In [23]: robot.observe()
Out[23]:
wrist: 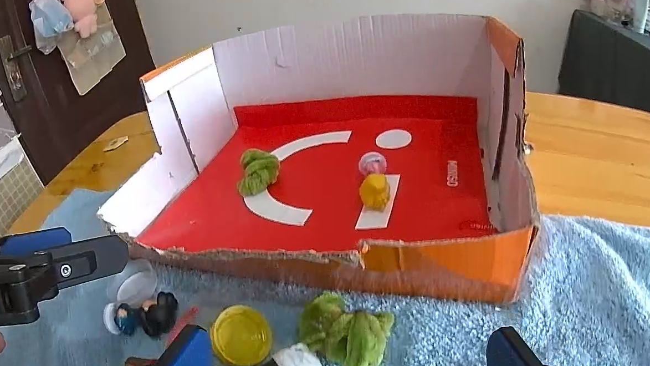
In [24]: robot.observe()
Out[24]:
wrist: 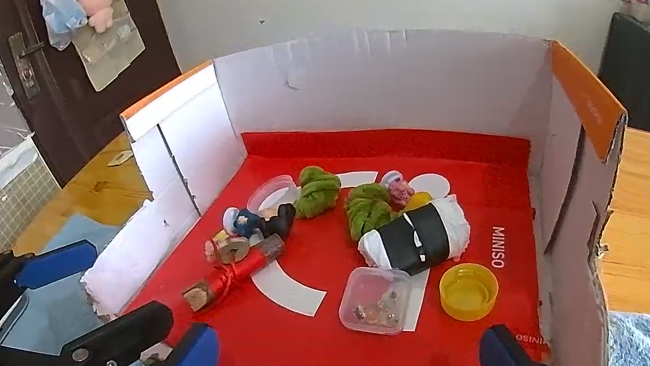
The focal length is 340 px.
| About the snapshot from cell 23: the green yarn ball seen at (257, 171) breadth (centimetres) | 3 |
